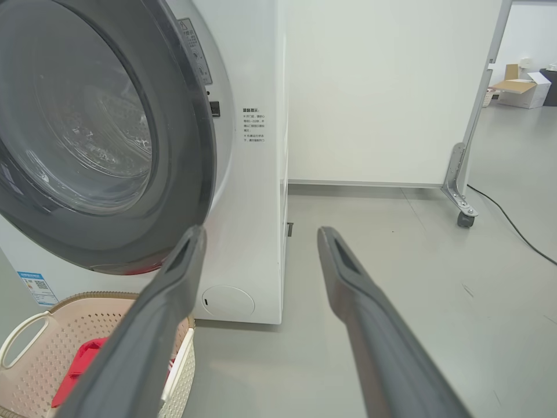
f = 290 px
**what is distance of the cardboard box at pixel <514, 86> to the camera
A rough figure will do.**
The cardboard box at pixel <514, 86> sits about 245 cm away.

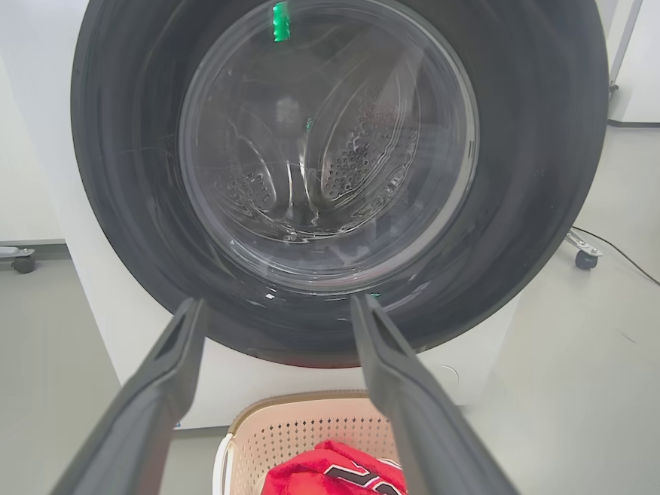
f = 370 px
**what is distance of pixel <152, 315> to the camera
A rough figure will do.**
Pixel <152, 315> sits about 45 cm away.

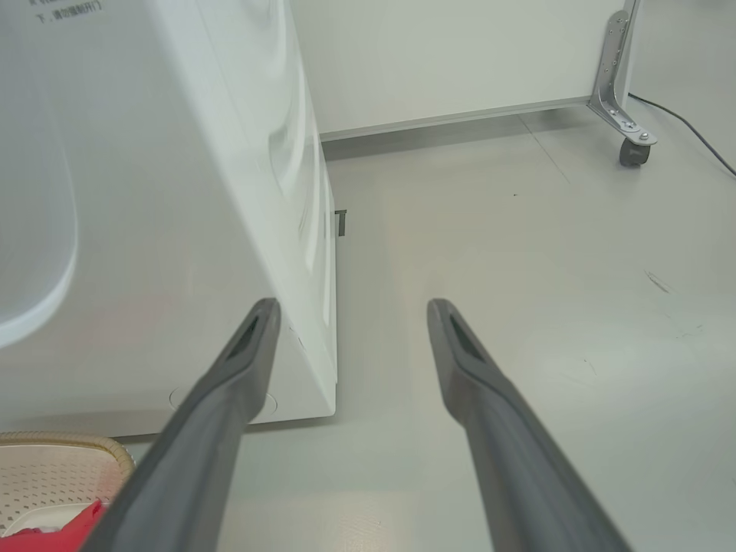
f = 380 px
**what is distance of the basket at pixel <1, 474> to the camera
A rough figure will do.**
The basket at pixel <1, 474> sits about 33 cm away.

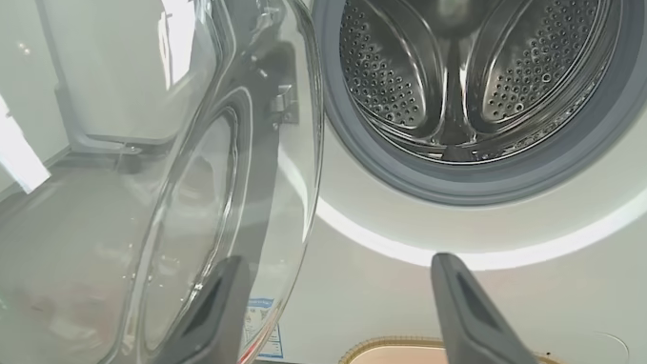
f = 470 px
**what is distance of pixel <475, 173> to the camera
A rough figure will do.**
Pixel <475, 173> sits about 50 cm away.

